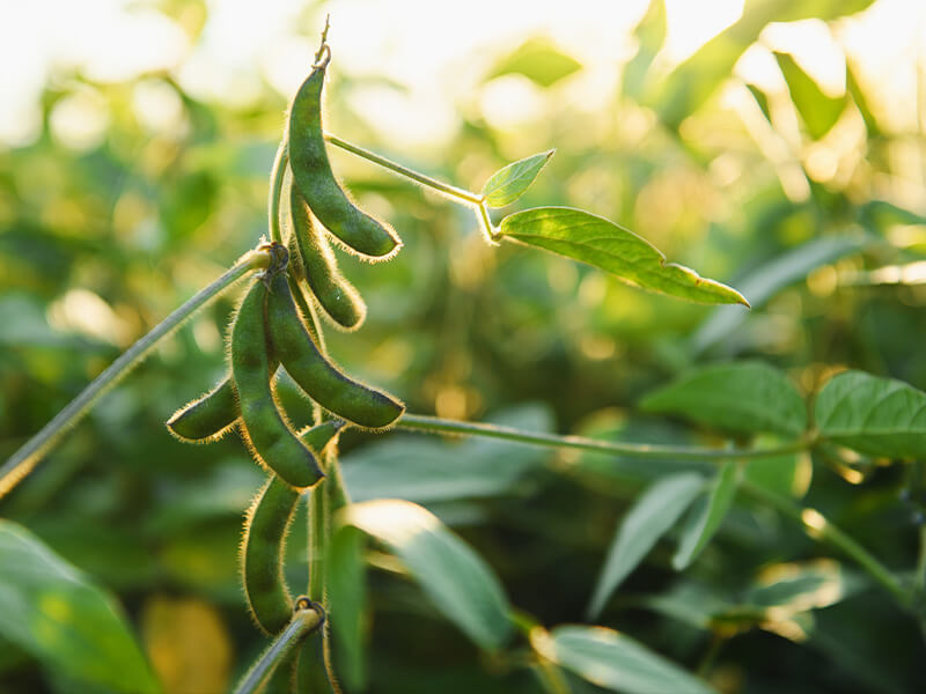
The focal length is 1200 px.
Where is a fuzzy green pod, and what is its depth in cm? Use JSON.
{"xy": [273, 541], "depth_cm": 25.9}
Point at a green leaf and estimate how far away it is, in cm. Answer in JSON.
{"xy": [612, 251], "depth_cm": 26.6}
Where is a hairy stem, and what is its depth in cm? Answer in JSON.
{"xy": [592, 442], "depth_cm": 29.0}
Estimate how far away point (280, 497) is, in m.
0.260
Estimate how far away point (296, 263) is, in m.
0.259
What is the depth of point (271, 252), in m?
0.251
